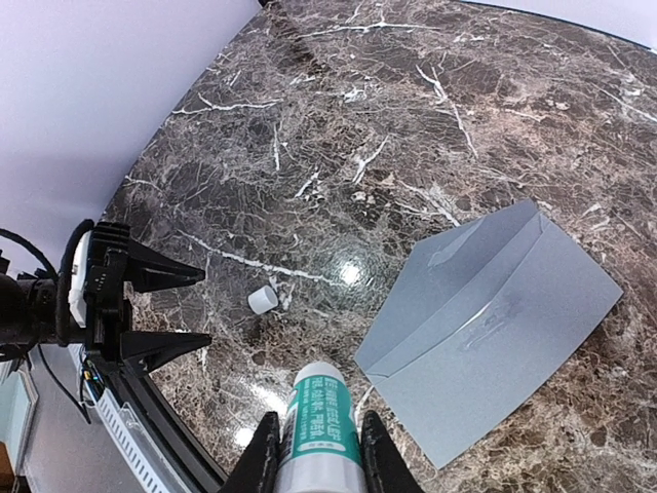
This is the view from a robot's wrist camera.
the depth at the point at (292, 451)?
Close to 7.3 cm.
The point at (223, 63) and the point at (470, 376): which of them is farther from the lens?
I'd go with the point at (223, 63).
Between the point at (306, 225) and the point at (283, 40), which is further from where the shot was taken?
The point at (283, 40).
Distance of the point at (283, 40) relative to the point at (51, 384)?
~78.7 cm
